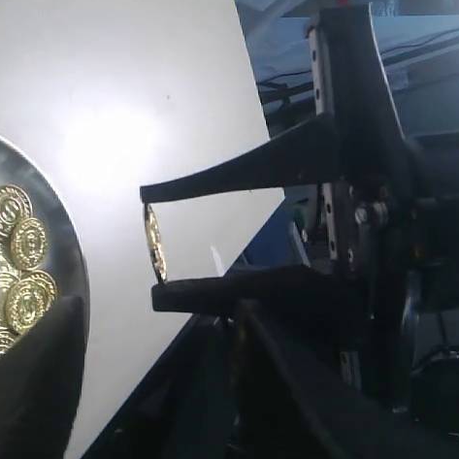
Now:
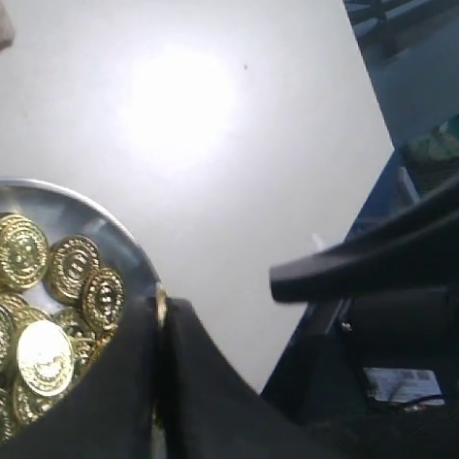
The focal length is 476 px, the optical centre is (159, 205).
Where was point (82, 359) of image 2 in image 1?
[4, 288]
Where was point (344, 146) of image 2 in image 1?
hidden
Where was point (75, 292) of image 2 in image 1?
[5, 231]
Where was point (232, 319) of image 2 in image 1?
[135, 297]
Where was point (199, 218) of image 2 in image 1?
[116, 206]
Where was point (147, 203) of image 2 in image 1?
[74, 180]
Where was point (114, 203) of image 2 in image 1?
[46, 171]
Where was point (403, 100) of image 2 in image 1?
hidden
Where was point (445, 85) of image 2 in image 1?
hidden
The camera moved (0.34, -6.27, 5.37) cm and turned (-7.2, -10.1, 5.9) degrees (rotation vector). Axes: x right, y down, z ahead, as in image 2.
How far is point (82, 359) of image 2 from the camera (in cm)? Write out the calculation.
In image 1: (4, 288)
Lens distortion: small
With the camera's turn undone = (4, 288) rotated by (7.2, 10.1, -5.9) degrees = (100, 236)
Shift in y = 236 - 359 = -123 px
Pixels from centre = 236 - 205 = 31 px
Depth = (focal length · move down - pixels from centre · move ahead) / shift = (476 · (-6.27) - 31 · 5.37) / (-123) = (-2984.52 - 166.47) / (-123) = -3150.99 / (-123) = 25.6 cm
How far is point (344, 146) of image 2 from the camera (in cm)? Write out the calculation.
In image 1: hidden, so can't triangulate
Depth by eye ≈ 63.4 cm
